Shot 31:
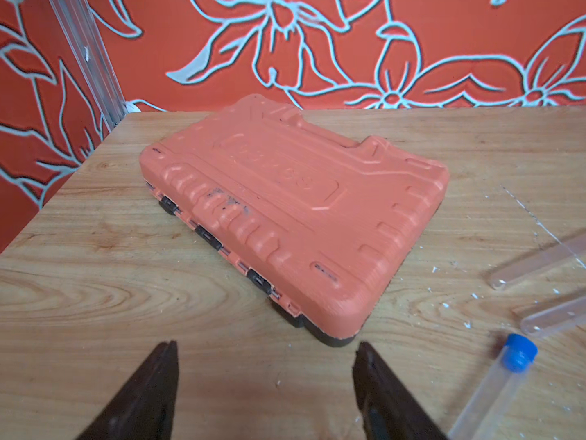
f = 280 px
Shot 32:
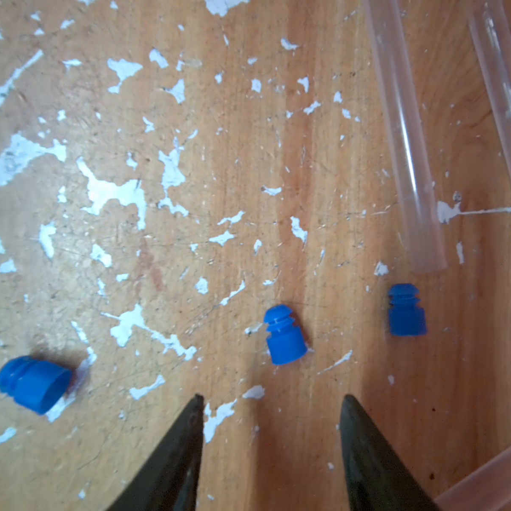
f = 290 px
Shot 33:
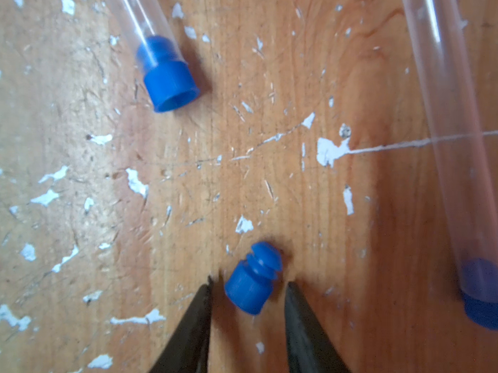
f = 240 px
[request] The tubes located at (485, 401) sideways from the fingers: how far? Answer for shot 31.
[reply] Maybe 0.138 metres to the right.
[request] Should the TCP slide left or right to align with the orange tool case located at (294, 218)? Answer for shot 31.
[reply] Right.
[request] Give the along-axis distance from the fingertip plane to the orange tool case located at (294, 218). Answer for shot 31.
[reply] Close to 0.123 metres.
